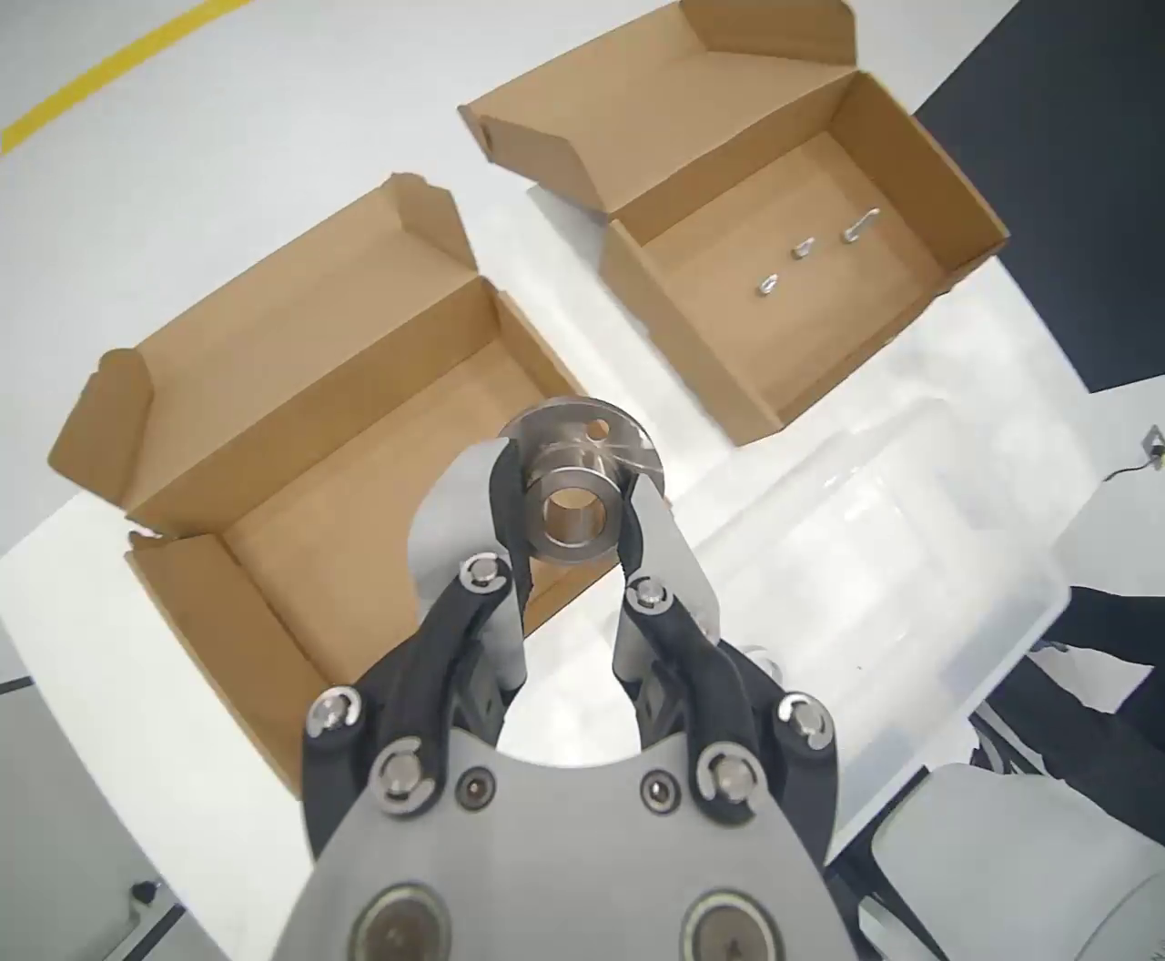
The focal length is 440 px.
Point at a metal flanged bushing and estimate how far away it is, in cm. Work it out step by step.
Location: (580, 449)
Edge pixels: (568, 397), (607, 553)
Size in pixels = √((607 - 568)² + (553 - 397)²) = 161 px
Physical size ≈ 5.0 cm
Distance = focal length × physical size / size in pixels = 440 × 5.0 / 161 = 13.7 cm
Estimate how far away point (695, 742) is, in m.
0.064
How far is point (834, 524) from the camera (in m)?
0.393
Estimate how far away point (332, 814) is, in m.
0.059
